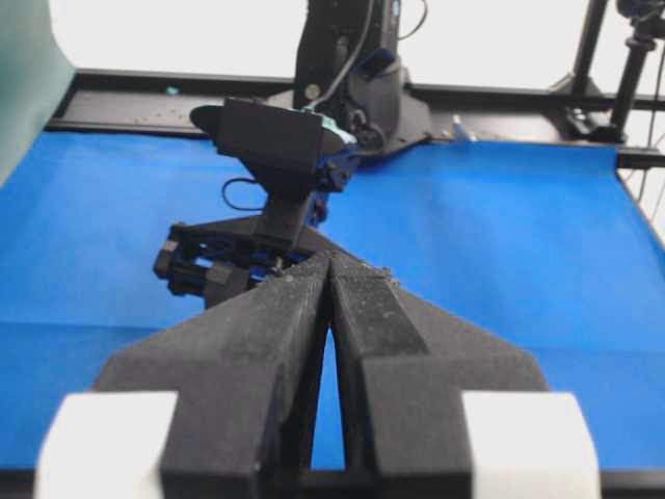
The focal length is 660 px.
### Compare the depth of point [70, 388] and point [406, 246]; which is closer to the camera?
point [70, 388]

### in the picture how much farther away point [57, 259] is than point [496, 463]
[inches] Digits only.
20.8

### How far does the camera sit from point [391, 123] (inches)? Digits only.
29.2

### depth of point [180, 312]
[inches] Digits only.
20.9

